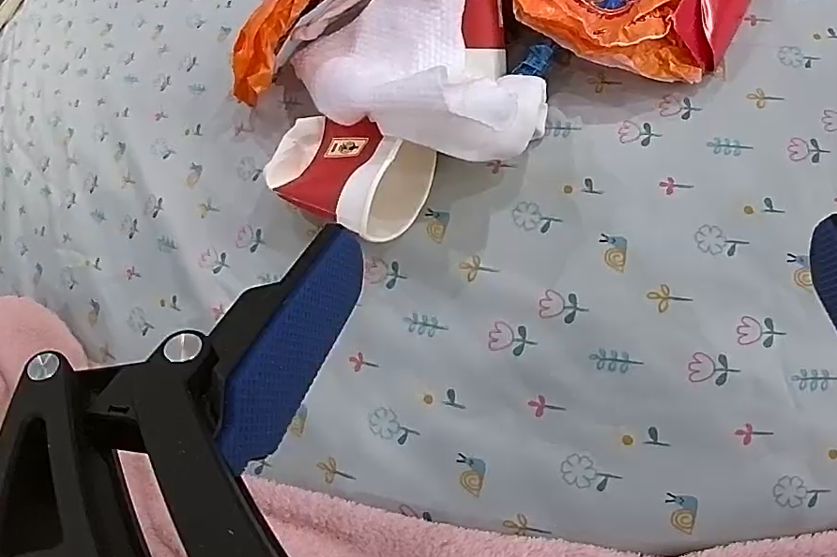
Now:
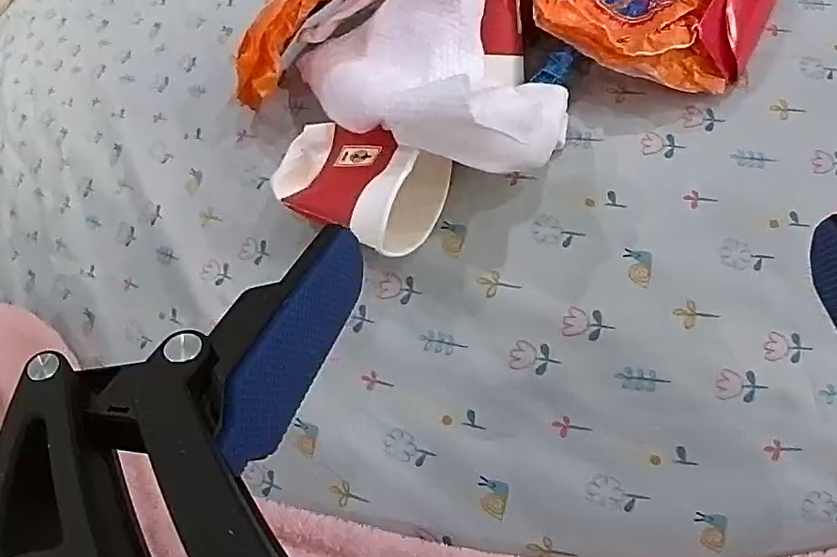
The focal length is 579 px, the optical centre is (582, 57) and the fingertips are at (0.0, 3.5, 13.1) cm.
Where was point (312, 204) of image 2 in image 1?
[302, 193]
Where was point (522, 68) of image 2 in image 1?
[503, 61]
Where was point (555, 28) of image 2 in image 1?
[535, 22]
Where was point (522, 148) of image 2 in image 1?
[497, 137]
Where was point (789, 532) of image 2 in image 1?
[760, 516]
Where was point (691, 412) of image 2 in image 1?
[663, 394]
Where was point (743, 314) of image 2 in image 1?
[717, 298]
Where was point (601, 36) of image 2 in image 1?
[578, 28]
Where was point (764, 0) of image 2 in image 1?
out of view
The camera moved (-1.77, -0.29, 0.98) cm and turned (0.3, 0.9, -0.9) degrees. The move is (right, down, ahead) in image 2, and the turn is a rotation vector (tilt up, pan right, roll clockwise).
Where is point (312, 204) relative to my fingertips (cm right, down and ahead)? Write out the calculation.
Match in image 1: (302, 193)
Lens distortion: too large to triangulate
Depth by eye ~ 26.1 cm
Right of the camera ~ -13.5 cm
Down from the camera ~ 7.4 cm
Offset = (right, down, depth) - fingertips = (-13.5, 7.4, 26.1) - (0.0, 3.5, 13.1) = (-13.5, 3.9, 13.0) cm
Would closing now pinch that exact spot? no
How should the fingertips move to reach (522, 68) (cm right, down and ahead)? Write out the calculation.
Match in image 1: (503, 61)
Lens distortion: small
With the camera's turn undone = (503, 61) rotated by (-0.3, -0.9, 0.9) degrees = (494, 63)
Parallax in x = 494 - 522 = -28 px
Pixels from centre = 494 - 582 = -88 px
Depth = (focal length * move right - pixels from centre * move ahead) / parallax = (579 * (-1.77) - (-88) * 0.98) / (-28) = (-1024.83 - (-86.24)) / (-28) = -938.59 / (-28) = 33.5 cm
Right of the camera = (x - centre x) * depth / focal length = (522 - 582) * 33.5 / 579 = -3.5 cm
Down from the camera = (y - centre y) * depth / focal length = (68 - 57) * 33.5 / 579 = 0.6 cm
Offset = (right, down, depth) - fingertips = (-3.5, 0.6, 33.5) - (0.0, 3.5, 13.1) = (-3.5, -2.9, 20.4) cm
Would closing now pinch that exact spot? no
